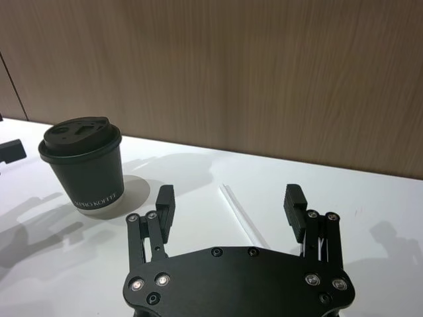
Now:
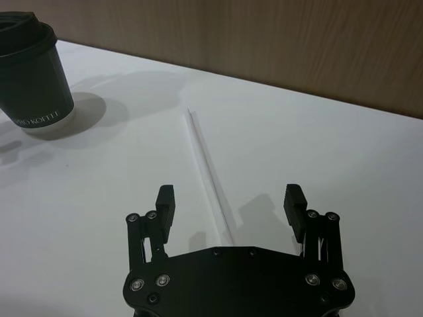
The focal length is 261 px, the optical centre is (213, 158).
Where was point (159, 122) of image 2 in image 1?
[198, 196]
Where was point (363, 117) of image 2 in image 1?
[364, 180]
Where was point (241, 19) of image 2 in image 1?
[257, 111]
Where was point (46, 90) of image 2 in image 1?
[110, 176]
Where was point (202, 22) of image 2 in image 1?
[224, 114]
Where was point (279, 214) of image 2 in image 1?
hidden
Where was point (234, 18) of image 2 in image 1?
[250, 110]
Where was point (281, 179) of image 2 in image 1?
hidden
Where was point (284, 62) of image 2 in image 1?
[294, 141]
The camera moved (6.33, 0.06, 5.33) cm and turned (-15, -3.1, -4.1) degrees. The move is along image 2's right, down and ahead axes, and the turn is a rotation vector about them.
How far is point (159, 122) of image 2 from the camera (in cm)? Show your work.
In image 1: (198, 196)
Lens distortion: small
Corrected for the turn = (198, 196) rotated by (15, 3.1, 4.1) degrees = (212, 127)
Shift in x = 212 − 159 = 53 px
Pixels from centre = 212 − 213 = -1 px
Depth = (focal length × move right − pixels from centre × move ahead) / shift = (261 × 6.33 − (-1) × 5.33) / 53 = (1652.13 − (-5.33)) / 53 = 1657.46 / 53 = 31.3 cm
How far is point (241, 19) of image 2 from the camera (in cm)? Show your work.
In image 1: (257, 111)
Lens distortion: small
Corrected for the turn = (257, 111) rotated by (15, 3.1, 4.1) degrees = (282, 38)
Shift in x = 282 − 241 = 41 px
Pixels from centre = 282 − 213 = 69 px
Depth = (focal length × move right − pixels from centre × move ahead) / shift = (261 × 6.33 − 69 × 5.33) / 41 = (1652.13 − 367.77) / 41 = 1284.36 / 41 = 31.3 cm
